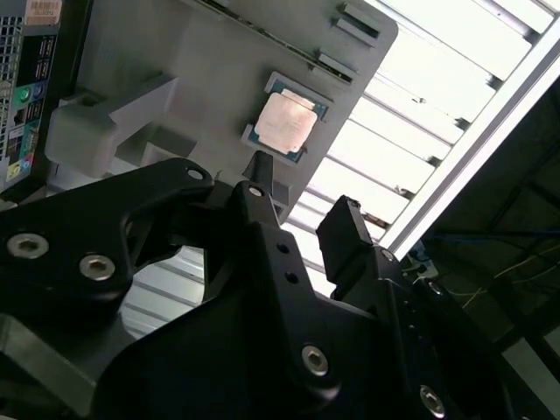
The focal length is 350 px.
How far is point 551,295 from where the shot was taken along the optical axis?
1.434 metres

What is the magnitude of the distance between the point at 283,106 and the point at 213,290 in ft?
0.690

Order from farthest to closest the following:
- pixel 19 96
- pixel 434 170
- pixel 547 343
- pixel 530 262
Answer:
pixel 530 262
pixel 547 343
pixel 434 170
pixel 19 96

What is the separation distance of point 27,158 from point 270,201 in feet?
0.939

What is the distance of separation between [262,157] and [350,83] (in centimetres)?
15.3

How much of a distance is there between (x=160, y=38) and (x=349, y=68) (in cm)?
15.1

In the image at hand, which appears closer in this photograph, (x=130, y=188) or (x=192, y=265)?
(x=130, y=188)

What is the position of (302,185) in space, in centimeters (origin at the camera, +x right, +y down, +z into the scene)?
(2.2, -2.1, 33.0)

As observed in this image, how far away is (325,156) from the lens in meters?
0.321

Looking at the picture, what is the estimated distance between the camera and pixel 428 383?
2.72 inches

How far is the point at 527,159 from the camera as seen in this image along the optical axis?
113.7 centimetres

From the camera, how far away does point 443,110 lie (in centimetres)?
30.2

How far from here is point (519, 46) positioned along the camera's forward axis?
0.908 ft

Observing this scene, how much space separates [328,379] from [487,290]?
1.618 meters

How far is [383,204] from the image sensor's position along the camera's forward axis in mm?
346

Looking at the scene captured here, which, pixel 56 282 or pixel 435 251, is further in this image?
pixel 435 251

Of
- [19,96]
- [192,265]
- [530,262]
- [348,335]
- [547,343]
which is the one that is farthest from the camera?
[530,262]

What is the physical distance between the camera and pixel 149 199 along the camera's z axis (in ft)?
0.292

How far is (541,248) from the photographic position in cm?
131.5

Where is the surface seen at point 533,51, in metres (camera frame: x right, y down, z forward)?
(0.205, -0.127, 0.276)

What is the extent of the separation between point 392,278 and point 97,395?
0.086 m

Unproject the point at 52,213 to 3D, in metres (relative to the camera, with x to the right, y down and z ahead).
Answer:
(-0.046, 0.001, 0.071)

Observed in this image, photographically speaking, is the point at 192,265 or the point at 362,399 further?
the point at 192,265
